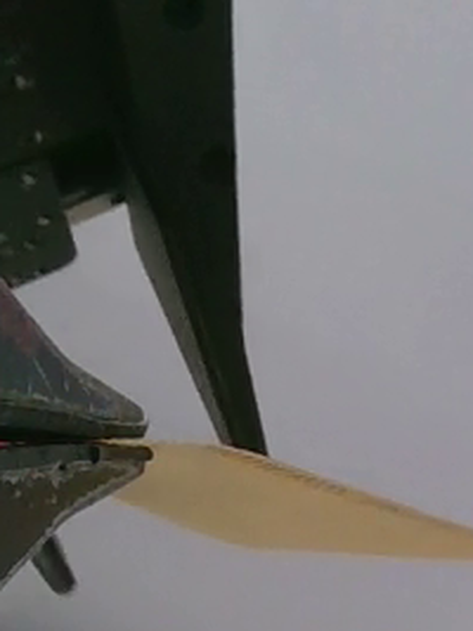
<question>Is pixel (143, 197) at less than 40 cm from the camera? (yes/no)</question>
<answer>Yes.</answer>
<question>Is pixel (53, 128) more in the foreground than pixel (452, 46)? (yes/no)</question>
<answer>Yes.</answer>
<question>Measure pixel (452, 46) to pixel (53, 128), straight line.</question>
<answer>About 55.5 cm.</answer>
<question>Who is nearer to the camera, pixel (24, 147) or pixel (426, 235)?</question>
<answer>Pixel (24, 147).</answer>
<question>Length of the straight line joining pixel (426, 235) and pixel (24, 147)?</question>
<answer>About 53.9 cm.</answer>
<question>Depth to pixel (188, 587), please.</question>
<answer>About 75.9 cm.</answer>
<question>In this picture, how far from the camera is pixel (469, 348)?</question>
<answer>About 69.8 cm.</answer>
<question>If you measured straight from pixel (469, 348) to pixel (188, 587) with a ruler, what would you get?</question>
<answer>About 30.3 cm.</answer>
